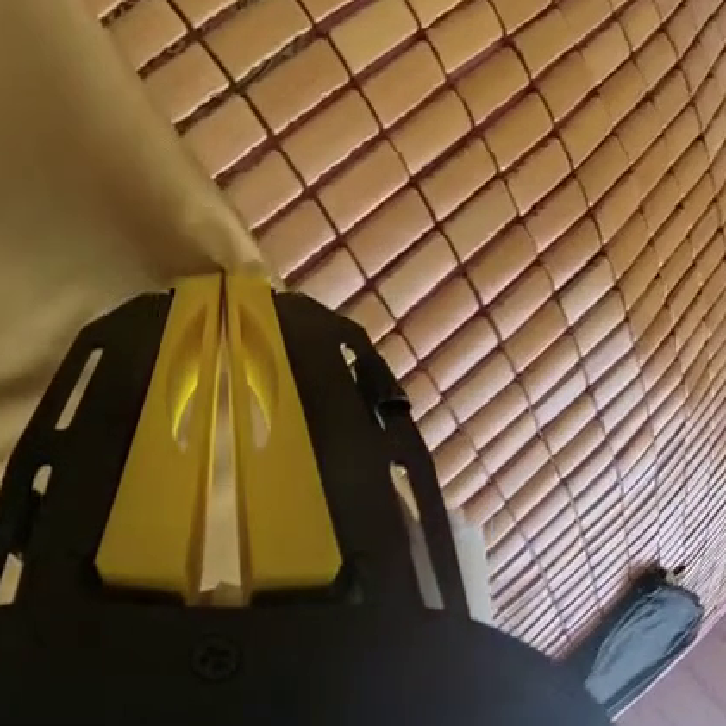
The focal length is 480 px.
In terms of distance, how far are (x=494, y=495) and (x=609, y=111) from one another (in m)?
0.204

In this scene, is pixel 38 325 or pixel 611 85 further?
pixel 611 85

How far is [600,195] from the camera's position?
226 millimetres

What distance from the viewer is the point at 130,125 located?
131mm

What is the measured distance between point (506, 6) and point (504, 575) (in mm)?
305

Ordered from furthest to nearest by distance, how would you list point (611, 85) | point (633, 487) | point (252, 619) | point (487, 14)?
point (633, 487) > point (611, 85) > point (487, 14) > point (252, 619)

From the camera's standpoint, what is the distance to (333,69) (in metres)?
0.154

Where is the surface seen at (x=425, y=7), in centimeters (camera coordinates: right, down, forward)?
(3.3, -13.4, 15.9)

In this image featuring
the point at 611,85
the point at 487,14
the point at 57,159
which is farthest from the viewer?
the point at 611,85

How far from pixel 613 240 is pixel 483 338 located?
9.3 cm

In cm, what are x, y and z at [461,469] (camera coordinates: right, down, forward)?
(5.0, 5.3, 24.6)

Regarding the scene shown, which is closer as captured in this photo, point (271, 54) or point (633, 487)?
point (271, 54)

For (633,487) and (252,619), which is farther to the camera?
(633,487)

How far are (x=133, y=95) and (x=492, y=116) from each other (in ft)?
0.474

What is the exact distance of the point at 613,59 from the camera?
20.5 centimetres

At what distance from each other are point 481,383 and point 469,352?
0.019m

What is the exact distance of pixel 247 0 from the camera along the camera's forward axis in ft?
0.433

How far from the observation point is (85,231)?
0.137 m

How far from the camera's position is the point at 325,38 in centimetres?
14.9

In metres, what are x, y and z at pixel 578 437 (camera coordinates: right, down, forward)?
(0.127, 0.045, 0.278)

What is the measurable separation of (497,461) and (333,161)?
17.2 cm

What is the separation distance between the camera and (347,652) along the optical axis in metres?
0.052

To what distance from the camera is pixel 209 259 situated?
0.159m
